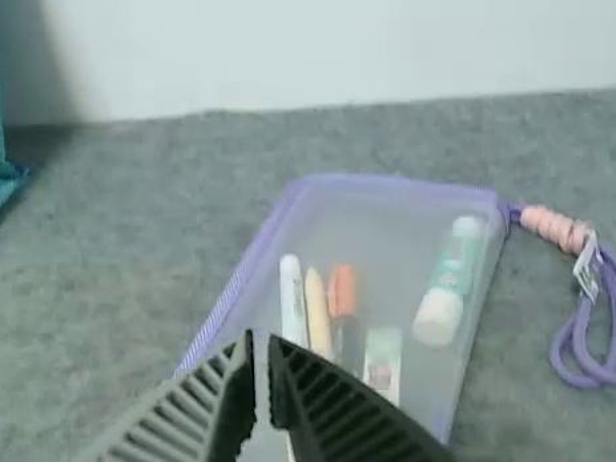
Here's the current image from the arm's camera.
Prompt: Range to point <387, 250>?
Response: 0.345 meters

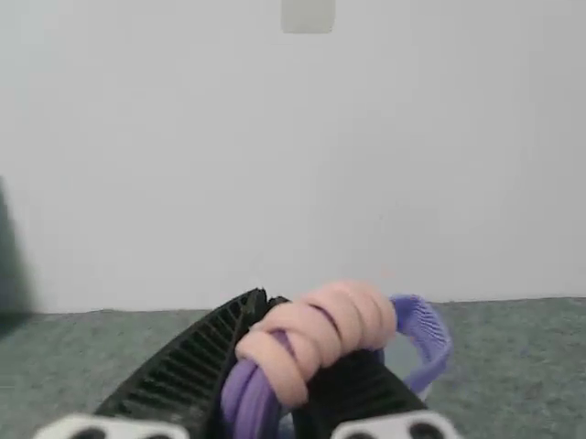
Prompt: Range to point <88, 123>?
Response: 0.502 meters

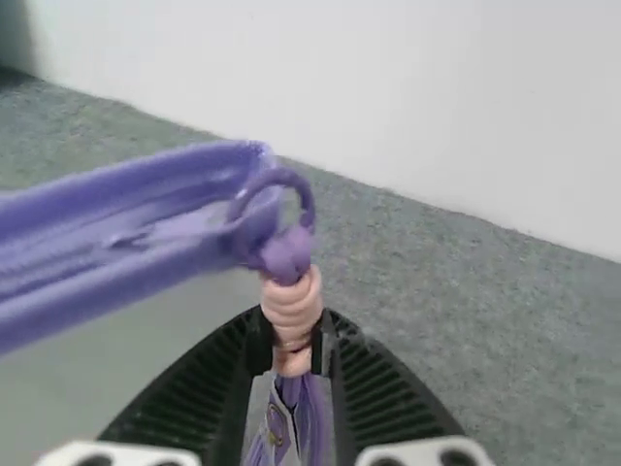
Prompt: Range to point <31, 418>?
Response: 0.248 meters

